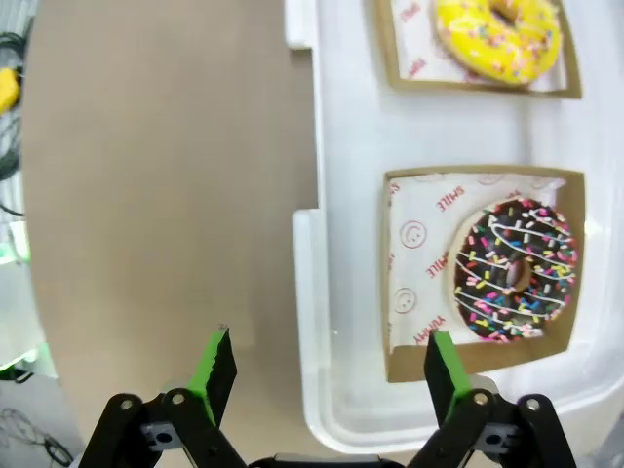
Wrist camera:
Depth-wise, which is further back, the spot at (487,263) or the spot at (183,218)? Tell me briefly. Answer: The spot at (183,218), by depth.
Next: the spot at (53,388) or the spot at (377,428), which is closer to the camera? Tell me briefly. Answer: Pretty sure it's the spot at (377,428).
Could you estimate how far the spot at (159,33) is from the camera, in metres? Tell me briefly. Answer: It's about 0.207 m away.
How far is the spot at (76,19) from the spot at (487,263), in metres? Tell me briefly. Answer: Somewhere around 0.357 m.
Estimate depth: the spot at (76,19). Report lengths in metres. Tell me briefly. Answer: About 0.202 m.
